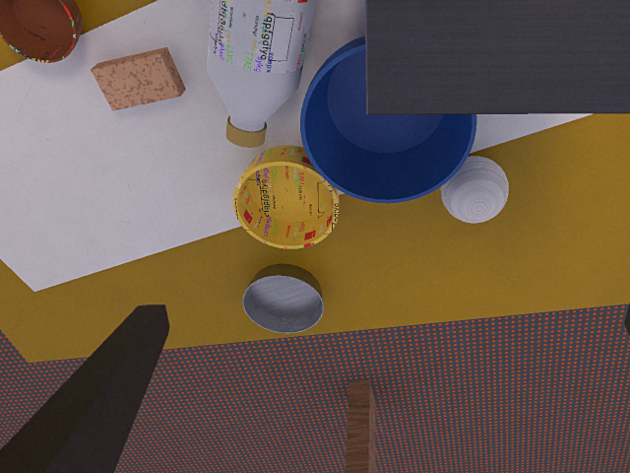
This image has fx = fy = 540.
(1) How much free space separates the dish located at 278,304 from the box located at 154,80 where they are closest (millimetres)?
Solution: 190
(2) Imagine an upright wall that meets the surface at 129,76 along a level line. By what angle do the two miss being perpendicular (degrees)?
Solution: 0
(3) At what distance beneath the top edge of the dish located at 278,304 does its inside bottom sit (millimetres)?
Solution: 19
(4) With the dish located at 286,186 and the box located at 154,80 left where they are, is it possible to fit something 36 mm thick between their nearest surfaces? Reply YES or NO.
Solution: YES
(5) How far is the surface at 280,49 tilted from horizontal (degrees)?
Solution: 33
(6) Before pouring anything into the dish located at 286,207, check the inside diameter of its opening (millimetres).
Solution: 83
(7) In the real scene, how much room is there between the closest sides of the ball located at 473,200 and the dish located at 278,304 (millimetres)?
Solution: 161
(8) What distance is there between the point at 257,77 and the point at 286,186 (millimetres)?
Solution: 140
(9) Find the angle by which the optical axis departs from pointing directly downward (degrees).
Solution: 38
